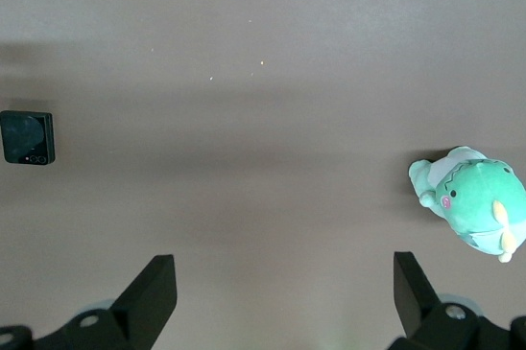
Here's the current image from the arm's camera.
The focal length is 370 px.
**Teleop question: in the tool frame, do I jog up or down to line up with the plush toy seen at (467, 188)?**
Down.

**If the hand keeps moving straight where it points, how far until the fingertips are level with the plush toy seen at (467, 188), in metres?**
Roughly 0.257 m.

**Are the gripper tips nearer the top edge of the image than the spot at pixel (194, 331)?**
Yes.

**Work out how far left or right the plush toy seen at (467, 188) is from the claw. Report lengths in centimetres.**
Right: 19.6 cm.

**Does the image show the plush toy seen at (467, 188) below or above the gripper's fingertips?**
Above.

